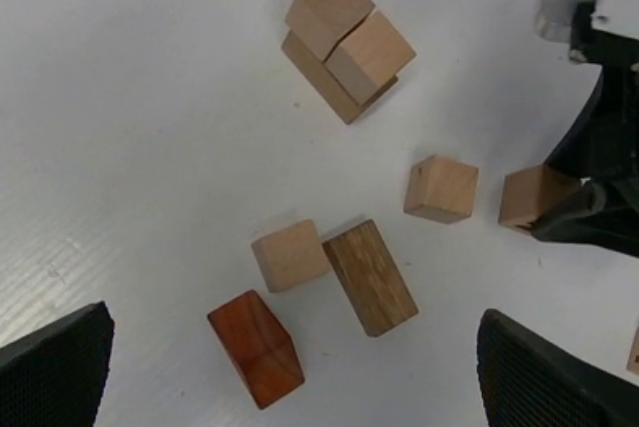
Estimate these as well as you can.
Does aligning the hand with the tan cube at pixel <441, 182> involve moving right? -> yes
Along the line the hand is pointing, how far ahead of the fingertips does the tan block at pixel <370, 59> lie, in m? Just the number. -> 0.191
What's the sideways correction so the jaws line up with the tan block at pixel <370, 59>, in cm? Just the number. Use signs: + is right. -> 3.1
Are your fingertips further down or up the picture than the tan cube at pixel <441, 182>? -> down
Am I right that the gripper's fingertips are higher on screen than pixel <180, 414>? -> yes
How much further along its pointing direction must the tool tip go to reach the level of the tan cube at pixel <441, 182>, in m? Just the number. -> 0.170
